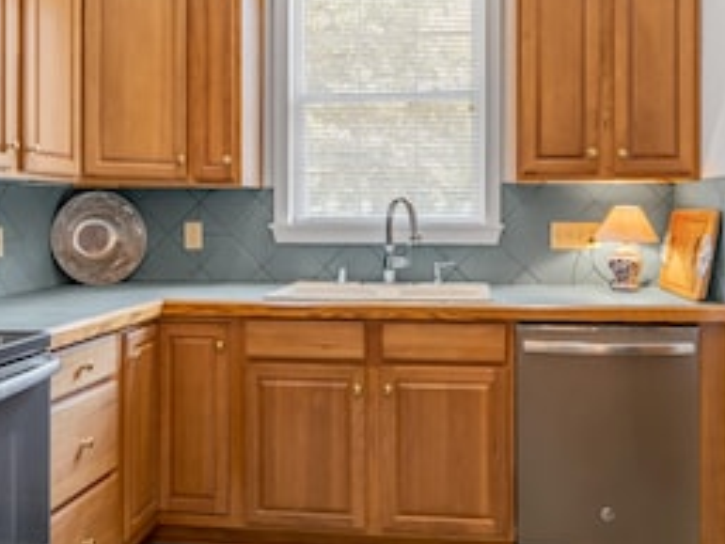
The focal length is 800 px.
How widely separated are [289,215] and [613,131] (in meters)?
1.42

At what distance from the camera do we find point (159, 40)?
3.07 metres

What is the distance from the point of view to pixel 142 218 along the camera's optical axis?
3559 millimetres

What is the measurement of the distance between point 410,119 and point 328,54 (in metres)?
0.47

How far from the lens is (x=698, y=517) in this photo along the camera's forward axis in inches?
107

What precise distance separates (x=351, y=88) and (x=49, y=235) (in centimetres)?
141

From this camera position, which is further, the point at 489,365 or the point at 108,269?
the point at 108,269

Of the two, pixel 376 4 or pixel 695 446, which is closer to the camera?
pixel 695 446

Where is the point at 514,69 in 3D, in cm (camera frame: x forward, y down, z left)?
(328, -86, -64)

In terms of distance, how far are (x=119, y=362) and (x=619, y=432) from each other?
1.66 m

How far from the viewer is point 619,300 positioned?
2817mm

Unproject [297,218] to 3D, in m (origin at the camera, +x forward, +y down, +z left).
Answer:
(3.53, -0.25, 0.28)

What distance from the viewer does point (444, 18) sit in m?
3.40

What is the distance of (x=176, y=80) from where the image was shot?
3.13 m

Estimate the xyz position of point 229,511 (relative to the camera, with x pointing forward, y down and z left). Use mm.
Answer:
(2929, 831, 461)

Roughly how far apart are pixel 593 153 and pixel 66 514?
2102 millimetres

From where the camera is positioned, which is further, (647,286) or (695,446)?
(647,286)

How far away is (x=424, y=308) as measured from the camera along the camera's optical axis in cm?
275

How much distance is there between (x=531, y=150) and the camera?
2971 mm

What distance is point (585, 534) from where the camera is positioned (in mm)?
2756

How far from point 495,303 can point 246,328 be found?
88 cm
